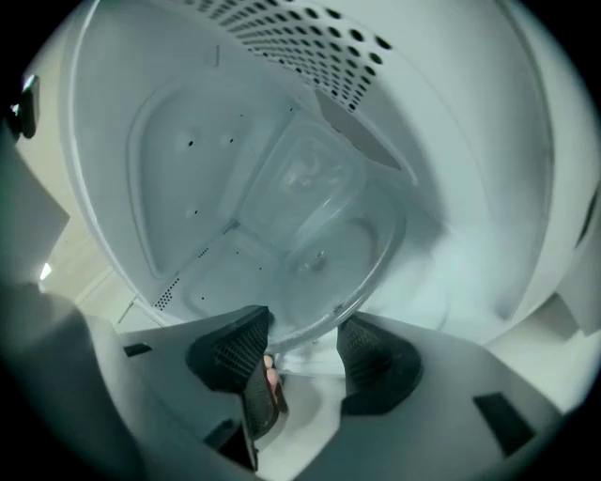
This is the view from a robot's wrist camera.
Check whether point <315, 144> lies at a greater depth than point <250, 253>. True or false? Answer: false
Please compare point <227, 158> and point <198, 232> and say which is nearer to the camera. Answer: point <227, 158>
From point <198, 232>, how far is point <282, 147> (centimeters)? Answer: approx. 20.1 centimeters
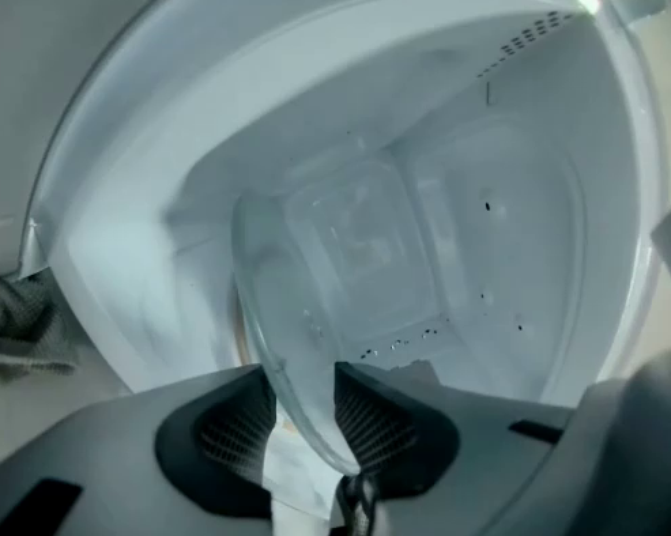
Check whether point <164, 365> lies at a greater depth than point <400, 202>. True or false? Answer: false
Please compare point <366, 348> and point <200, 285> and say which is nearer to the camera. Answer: point <200, 285>
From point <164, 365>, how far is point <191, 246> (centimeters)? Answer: approx. 6.3 centimeters
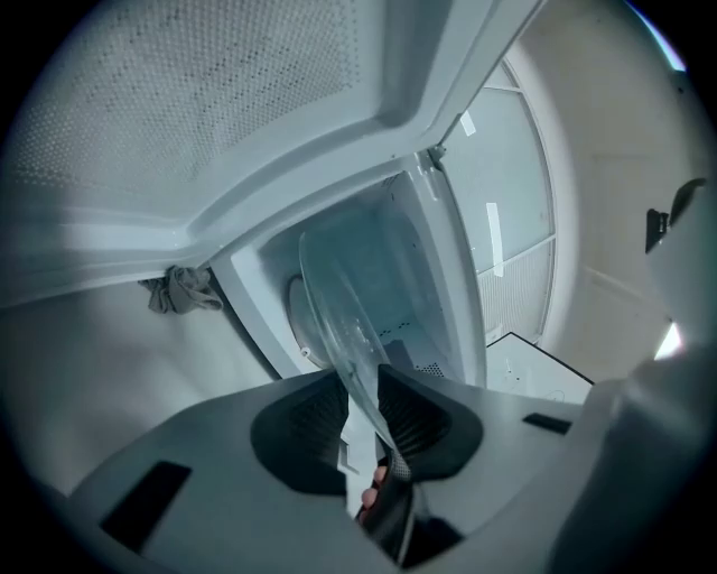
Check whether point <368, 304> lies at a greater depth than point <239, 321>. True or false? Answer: true
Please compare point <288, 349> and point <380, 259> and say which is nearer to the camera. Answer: point <288, 349>
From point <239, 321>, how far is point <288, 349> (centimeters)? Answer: approx. 6.9 centimeters
